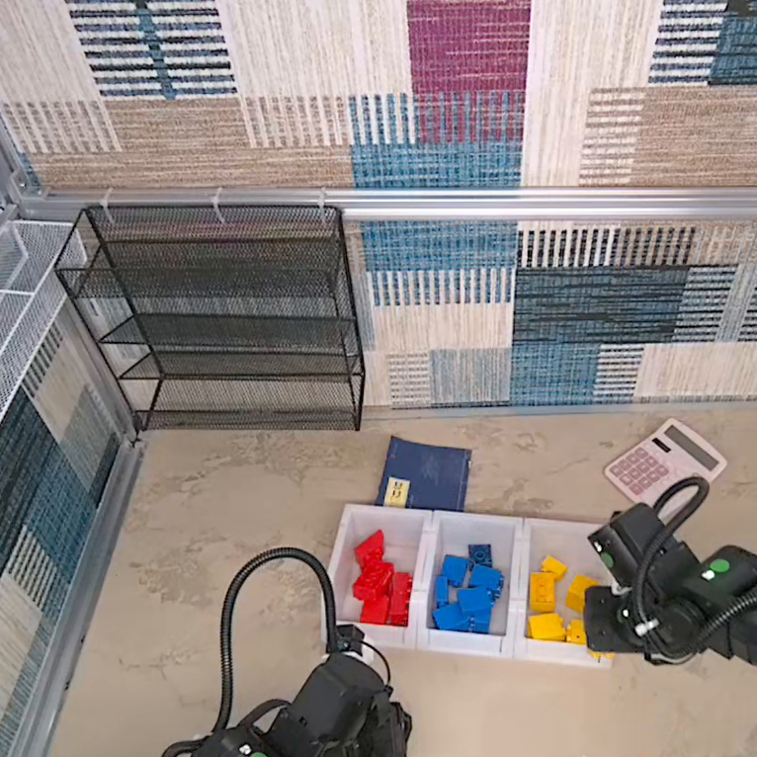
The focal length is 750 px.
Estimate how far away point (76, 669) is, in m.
0.97
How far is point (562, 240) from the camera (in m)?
1.04
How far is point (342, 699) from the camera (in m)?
0.63
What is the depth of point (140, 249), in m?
1.02
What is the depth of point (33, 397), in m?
1.00
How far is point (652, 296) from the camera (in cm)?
111.3
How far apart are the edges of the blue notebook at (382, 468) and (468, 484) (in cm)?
13.0
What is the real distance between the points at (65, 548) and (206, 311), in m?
0.40
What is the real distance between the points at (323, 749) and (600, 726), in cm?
39.9
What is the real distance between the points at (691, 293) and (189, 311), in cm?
74.5
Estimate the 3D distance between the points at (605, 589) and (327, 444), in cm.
57.2
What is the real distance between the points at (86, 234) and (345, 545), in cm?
50.6
